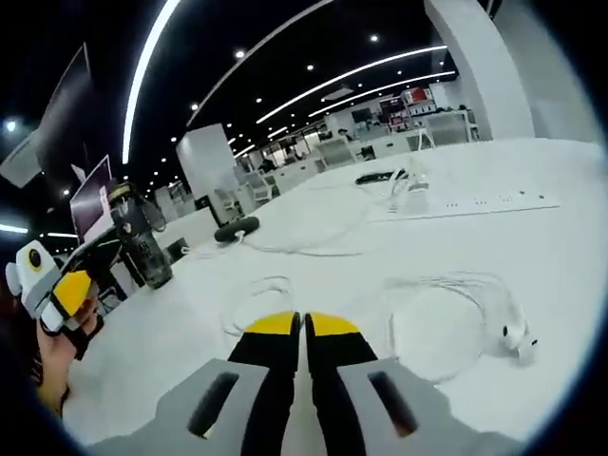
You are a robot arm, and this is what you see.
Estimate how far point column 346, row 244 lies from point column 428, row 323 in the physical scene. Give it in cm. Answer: 15.2 centimetres.
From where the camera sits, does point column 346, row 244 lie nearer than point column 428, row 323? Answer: No.
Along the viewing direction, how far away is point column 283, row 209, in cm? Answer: 52.9 centimetres.
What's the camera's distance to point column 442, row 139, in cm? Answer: 131.1 centimetres.
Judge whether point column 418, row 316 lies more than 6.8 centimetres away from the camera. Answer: Yes.
